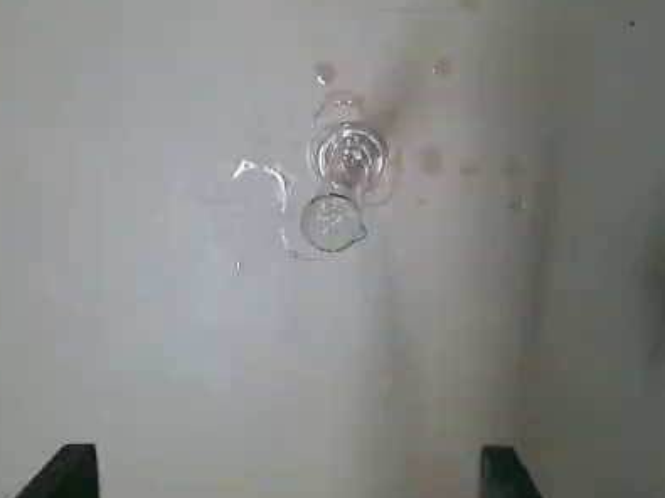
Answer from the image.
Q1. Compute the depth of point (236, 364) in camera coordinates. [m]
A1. 0.612 m.

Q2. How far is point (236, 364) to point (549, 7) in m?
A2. 0.409 m.

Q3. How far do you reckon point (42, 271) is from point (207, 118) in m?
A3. 0.213 m.

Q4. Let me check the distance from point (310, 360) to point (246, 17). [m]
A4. 0.306 m.

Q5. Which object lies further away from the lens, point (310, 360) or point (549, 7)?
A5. Point (310, 360).

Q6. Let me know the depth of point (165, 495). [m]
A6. 0.655 m.

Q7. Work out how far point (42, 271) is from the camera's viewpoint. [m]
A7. 0.599 m.

